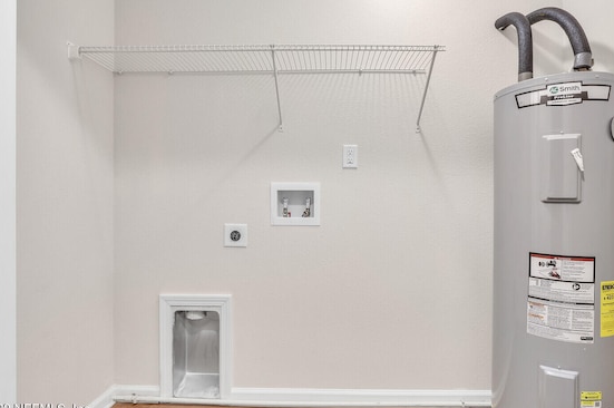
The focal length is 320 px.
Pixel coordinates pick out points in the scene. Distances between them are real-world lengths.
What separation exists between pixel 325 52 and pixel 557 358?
5.15 feet

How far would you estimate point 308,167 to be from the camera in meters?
1.59

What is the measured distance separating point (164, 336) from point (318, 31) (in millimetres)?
1706

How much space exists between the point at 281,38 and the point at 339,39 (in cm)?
29

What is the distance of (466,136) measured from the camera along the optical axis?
1523mm

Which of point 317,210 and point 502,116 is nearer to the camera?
point 502,116

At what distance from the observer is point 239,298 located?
1642 mm

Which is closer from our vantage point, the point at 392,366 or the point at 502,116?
the point at 502,116

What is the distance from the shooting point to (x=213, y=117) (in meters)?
1.62

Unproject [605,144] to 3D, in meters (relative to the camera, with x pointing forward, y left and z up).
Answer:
(0.99, -0.99, 0.20)

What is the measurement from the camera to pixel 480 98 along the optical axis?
1506mm

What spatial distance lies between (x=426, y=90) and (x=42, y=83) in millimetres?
1567

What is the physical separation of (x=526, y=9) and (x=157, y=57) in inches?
72.0

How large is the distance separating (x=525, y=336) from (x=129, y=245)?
1793 millimetres

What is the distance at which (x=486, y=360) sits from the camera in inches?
61.1

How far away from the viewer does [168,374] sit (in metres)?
1.67

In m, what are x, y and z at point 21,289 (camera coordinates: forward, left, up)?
(1.20, 1.00, -0.30)

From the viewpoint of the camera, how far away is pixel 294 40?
1.57 m

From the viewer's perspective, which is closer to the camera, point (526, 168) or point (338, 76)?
point (526, 168)

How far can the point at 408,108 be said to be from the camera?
60.5 inches

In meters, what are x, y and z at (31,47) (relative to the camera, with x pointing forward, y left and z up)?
(1.22, 1.01, 0.58)
